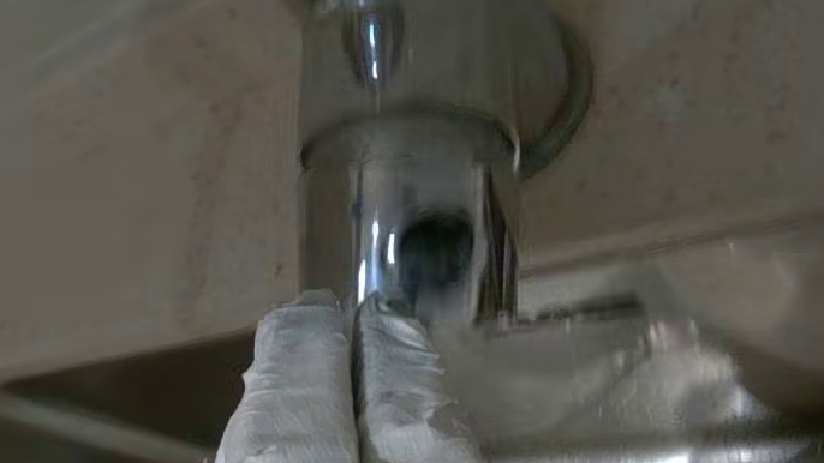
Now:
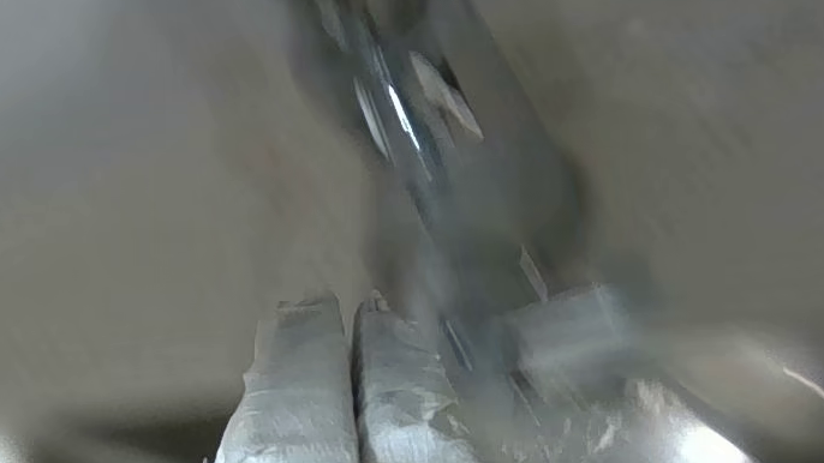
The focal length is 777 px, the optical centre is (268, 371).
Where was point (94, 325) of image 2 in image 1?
[28, 270]
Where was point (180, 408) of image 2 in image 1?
[119, 357]
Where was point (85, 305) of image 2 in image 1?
[19, 248]
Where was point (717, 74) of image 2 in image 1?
out of view
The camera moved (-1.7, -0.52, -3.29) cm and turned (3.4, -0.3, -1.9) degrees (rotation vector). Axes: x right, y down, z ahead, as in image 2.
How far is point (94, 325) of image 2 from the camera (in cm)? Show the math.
Same point in image 1: (28, 270)
Lens distortion: small
Without the rotation = (28, 270) rotated by (-3.4, 0.3, 1.9) degrees = (37, 309)
Disparity in x = 37 − 94 = -57 px
Pixels from centre = 37 − 268 = -231 px
Depth = (focal length × move right − pixels from centre × move ahead) / disparity = (777 × (-1.7) − (-231) × (-3.29)) / (-57) = (-1320.9 − 759.99) / (-57) = -2080.89 / (-57) = 36.5 cm
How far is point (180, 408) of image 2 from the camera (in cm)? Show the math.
Same point in image 1: (119, 357)
Lens distortion: small
Without the rotation = (119, 357) rotated by (-3.4, 0.3, 1.9) degrees = (123, 398)
Disparity in x = 123 − 180 = -57 px
Pixels from centre = 123 − 268 = -145 px
Depth = (focal length × move right − pixels from centre × move ahead) / disparity = (777 × (-1.7) − (-145) × (-3.29)) / (-57) = (-1320.9 − 477.05) / (-57) = -1797.95 / (-57) = 31.5 cm
